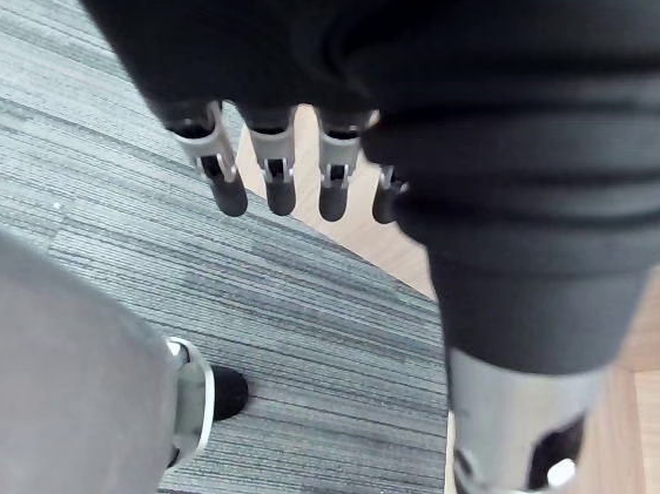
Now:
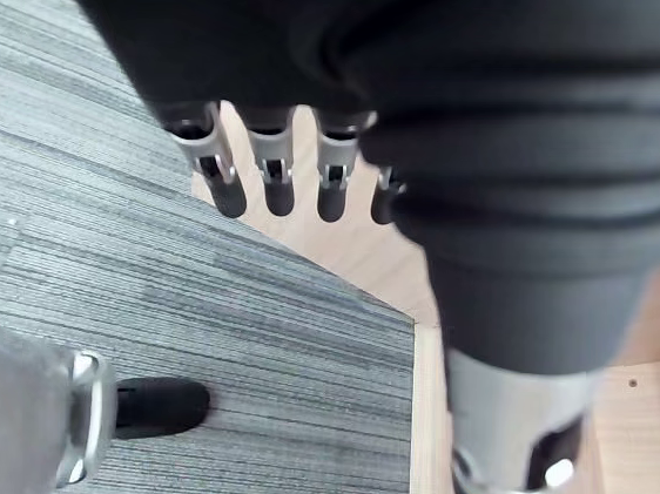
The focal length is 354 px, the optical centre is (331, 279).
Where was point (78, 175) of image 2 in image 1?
[119, 159]
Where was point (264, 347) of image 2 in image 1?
[301, 337]
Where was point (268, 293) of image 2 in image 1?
[305, 283]
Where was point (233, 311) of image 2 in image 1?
[270, 299]
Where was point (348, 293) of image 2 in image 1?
[384, 284]
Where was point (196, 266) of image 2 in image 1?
[235, 254]
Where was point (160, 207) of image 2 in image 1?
[200, 192]
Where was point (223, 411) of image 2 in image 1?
[261, 399]
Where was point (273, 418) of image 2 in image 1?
[309, 408]
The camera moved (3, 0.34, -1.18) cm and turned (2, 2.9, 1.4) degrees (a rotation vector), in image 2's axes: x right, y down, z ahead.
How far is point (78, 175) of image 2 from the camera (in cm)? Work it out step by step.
Match in image 1: (119, 159)
Lens distortion: small
With the camera's turn undone = (119, 159) rotated by (-2, -2.9, -1.4) degrees = (94, 174)
Shift in x = 94 - 78 = 16 px
Pixels from centre = 94 - 331 = -237 px
Depth = (focal length × move right - pixels from centre × move ahead) / shift = (354 × 3 - (-237) × (-1.18)) / 16 = (1062 - 279.66) / 16 = 782.34 / 16 = 48.9 cm
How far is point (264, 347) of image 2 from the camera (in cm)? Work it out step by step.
Match in image 1: (301, 337)
Lens distortion: small
With the camera's turn undone = (301, 337) rotated by (-2, -2.9, -1.4) degrees = (284, 351)
Shift in x = 284 - 264 = 20 px
Pixels from centre = 284 - 331 = -47 px
Depth = (focal length × move right - pixels from centre × move ahead) / shift = (354 × 3 - (-47) × (-1.18)) / 20 = (1062 - 55.46) / 20 = 1006.54 / 20 = 50.3 cm
